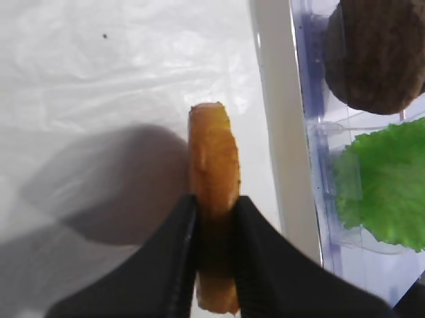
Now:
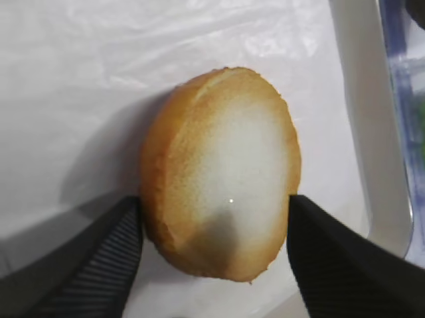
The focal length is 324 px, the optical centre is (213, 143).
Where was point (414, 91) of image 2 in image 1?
[330, 149]
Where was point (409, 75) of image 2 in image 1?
[326, 135]
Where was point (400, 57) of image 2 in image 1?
[319, 119]
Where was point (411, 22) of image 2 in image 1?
[329, 91]
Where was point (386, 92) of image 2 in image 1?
[303, 150]
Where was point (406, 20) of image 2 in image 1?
[326, 89]
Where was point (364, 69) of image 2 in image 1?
[286, 128]
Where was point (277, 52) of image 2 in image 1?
hidden
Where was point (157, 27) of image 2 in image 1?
[102, 78]
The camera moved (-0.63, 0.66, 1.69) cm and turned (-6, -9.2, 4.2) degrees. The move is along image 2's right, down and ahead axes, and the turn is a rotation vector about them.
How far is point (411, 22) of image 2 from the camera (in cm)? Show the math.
In image 1: (329, 91)
Lens distortion: small
Without the rotation = (329, 91) rotated by (6, 9.2, -4.2) degrees = (390, 39)
Parallax in x = 390 - 411 = -21 px
Pixels from centre = 390 - 213 = 177 px
Depth = (focal length * move right - pixels from centre * move ahead) / parallax = (324 * (-0.63) - 177 * 1.69) / (-21) = (-204.12 - 299.13) / (-21) = -503.25 / (-21) = 24.0 cm
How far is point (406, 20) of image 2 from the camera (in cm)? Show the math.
In image 1: (326, 89)
Lens distortion: small
Without the rotation = (326, 89) rotated by (6, 9.2, -4.2) degrees = (386, 37)
Parallax in x = 386 - 406 = -20 px
Pixels from centre = 386 - 213 = 173 px
Depth = (focal length * move right - pixels from centre * move ahead) / parallax = (324 * (-0.63) - 173 * 1.69) / (-20) = (-204.12 - 292.37) / (-20) = -496.49 / (-20) = 24.8 cm
